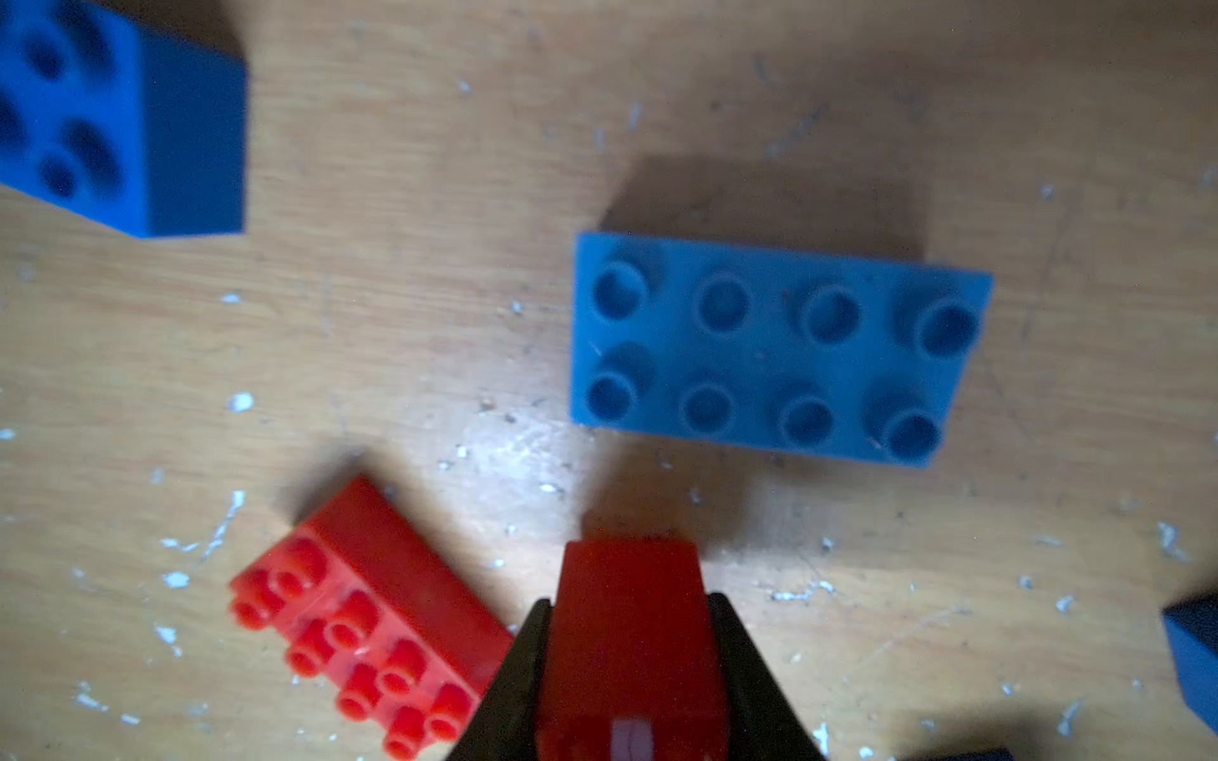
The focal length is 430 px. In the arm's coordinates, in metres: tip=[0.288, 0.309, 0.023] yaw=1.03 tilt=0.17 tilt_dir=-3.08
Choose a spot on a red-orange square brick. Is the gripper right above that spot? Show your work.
Red-orange square brick: pixel (629, 632)
Spot straight below the gripper: (624, 567)
Gap right in the image ≈ 0.003 m
Gap up in the image ≈ 0.010 m (as if seen from straight overhead; perspective puts the point's pixel below the landing spot)
Image right, in the arm's axes = (cos(yaw), sin(yaw)) = (cos(1.03), sin(1.03)) = (0.515, 0.857)
Image up, in the arm's axes = (-sin(yaw), cos(yaw)) = (-0.857, 0.515)
Move = gap right · image right + gap up · image up = 0.003 · (0.515, 0.857) + 0.010 · (-0.857, 0.515) = (-0.007, 0.008) m
Target = tip + move = (0.288, 0.309) + (-0.007, 0.008) = (0.281, 0.317) m
Length of the move = √((-0.007)² + 0.008²) = 0.011 m
Lined up (within 0.02 m)? 0.011 < 0.02, so yes
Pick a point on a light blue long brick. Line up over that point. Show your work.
Light blue long brick: pixel (778, 350)
Spot straight below the gripper: (624, 567)
Gap right in the image ≈ 0.027 m
Gap up in the image ≈ 0.060 m
Image right, in the arm's axes = (cos(yaw), sin(yaw)) = (cos(1.03), sin(1.03)) = (0.515, 0.857)
Image up, in the arm's axes = (-sin(yaw), cos(yaw)) = (-0.857, 0.515)
Move = gap right · image right + gap up · image up = 0.027 · (0.515, 0.857) + 0.060 · (-0.857, 0.515) = (-0.038, 0.054) m
Target = tip + move = (0.288, 0.309) + (-0.038, 0.054) = (0.250, 0.363) m
Length of the move = √((-0.038)² + 0.054²) = 0.066 m
Lined up before moving (within 0.02 m)? 0.066 ≥ 0.02, so no
